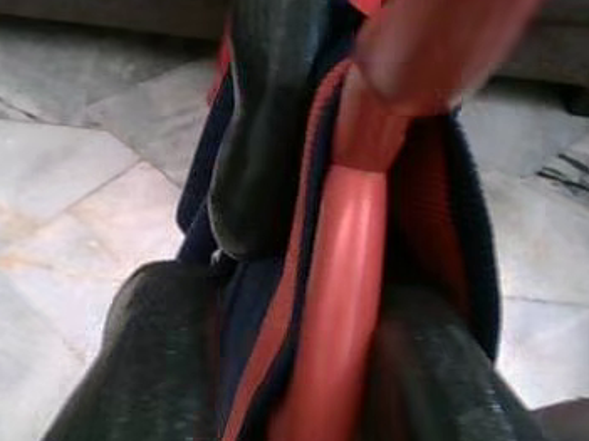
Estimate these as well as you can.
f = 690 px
how far is the point at (20, 232) from the point at (156, 379) in real life Answer: approximately 101.2 cm
Estimate depth: the point at (156, 379). Answer: approximately 6.1 cm
Estimate the true distance between the point at (336, 223) and the point at (22, 351). Answer: approximately 90.0 cm
What's the as-the-crow-flies distance from the point at (542, 238) to the point at (5, 356)? Answer: approximately 88.0 cm
Find the distance between the point at (336, 223) and the camera. Answer: approximately 7.5 cm
ok so the point at (20, 232) and the point at (542, 238), which one is further away from the camera in this shot Answer: the point at (542, 238)
Depth to the point at (5, 356), please. Answer: approximately 86.4 cm
depth of the point at (22, 351) Answer: approximately 87.4 cm
